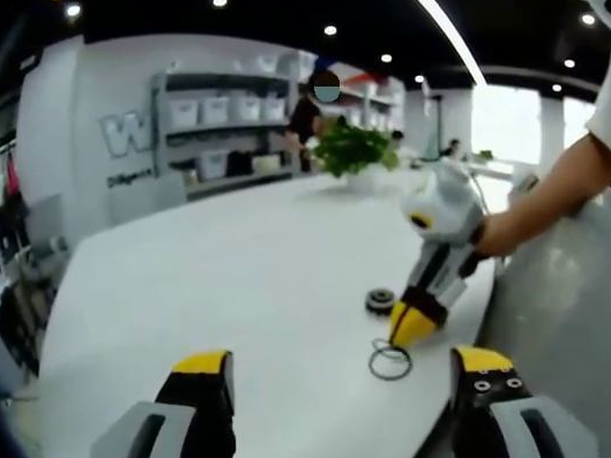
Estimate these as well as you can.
<question>For the point at (328, 252) and the point at (386, 111), whose distance to the camera is larger?</question>
<answer>The point at (386, 111).</answer>
<question>Please give distance of the point at (456, 115) from the point at (366, 192). Use m.</question>
<answer>4.69 m.</answer>
<question>What's the z-distance of the point at (508, 136) from the camera (m)?</question>
<answer>3.29 m.</answer>
<question>From where this photo was taken, how far away is the point at (456, 115) (m)?</question>
<answer>4.01 m.</answer>
<question>Guess how far the point at (203, 90) is from the lens. Use m.</question>
<answer>2.25 m.</answer>
<question>Does the point at (268, 309) fall at a range of less than 0.2 m from the camera?</question>
<answer>No.</answer>
